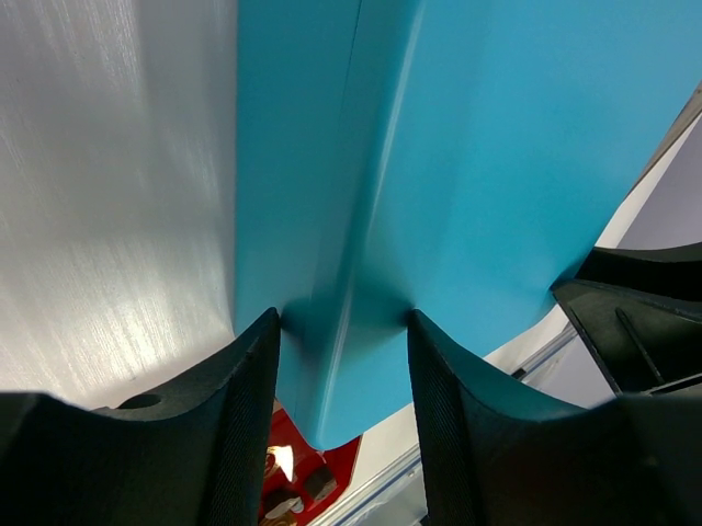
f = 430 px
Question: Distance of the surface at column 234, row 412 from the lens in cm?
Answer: 8.2 cm

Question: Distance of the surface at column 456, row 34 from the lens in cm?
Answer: 8.4 cm

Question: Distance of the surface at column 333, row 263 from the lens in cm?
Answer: 11.0 cm

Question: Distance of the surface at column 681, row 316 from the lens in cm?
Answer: 22.3 cm

